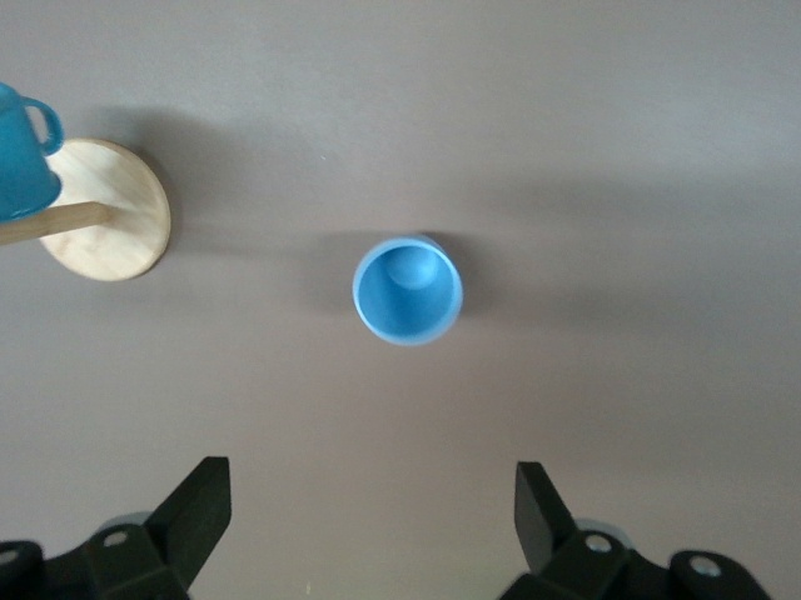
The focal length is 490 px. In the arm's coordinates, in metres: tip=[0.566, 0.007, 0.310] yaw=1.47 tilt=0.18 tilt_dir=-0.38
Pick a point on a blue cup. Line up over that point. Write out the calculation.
Blue cup: pixel (407, 281)
Going straight down, the gripper lands at: (408, 289)
Offset right in the picture ~ -0.002 m
Offset up in the picture ~ 0.007 m
Picture right, in the arm's axes = (cos(yaw), sin(yaw)) = (cos(1.47), sin(1.47)) = (0.101, 0.995)
Picture up, in the arm's axes = (-sin(yaw), cos(yaw)) = (-0.995, 0.101)
Move = offset right * picture right + offset up * picture up = -0.002 * (0.101, 0.995) + 0.007 * (-0.995, 0.101) = (-0.007, -0.001) m
Goal = tip + move = (0.566, 0.007) + (-0.007, -0.001) = (0.559, 0.006) m
Distance to move = sqrt((-0.007)**2 + (-0.001)**2) = 0.007 m
Lined up before moving (within 0.02 m)? 0.007 < 0.02, so yes
